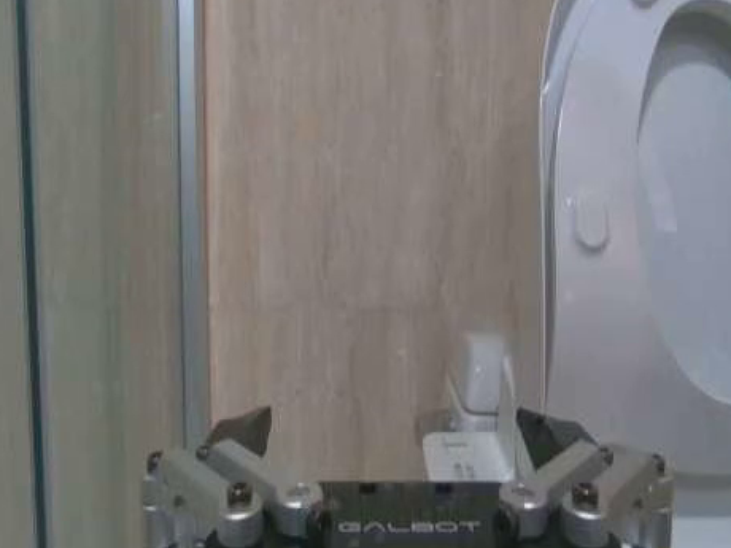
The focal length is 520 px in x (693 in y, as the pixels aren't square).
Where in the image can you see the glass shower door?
(24, 237)

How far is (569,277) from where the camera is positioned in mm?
465

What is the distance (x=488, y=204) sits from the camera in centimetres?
82.2

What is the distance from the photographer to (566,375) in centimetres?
47.3

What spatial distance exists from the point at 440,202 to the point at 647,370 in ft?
1.328

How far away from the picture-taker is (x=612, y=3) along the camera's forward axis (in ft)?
1.699

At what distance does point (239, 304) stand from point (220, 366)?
0.262ft

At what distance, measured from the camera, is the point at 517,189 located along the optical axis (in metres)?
0.818

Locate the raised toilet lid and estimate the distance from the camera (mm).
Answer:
(609, 175), 481 mm

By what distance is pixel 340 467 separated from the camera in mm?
824

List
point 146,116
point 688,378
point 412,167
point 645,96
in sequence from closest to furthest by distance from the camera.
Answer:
point 688,378 → point 645,96 → point 146,116 → point 412,167

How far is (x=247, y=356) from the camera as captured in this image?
82.0 centimetres

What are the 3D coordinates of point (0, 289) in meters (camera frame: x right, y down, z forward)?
(-0.551, 0.018, 0.788)

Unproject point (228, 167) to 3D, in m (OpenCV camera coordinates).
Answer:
(-0.215, -0.125, 0.808)

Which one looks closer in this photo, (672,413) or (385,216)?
(672,413)

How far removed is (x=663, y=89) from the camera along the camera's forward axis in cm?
55.0

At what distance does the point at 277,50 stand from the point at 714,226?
0.615 m

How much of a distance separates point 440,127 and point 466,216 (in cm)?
11.3

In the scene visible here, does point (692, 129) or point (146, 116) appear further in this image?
point (146, 116)
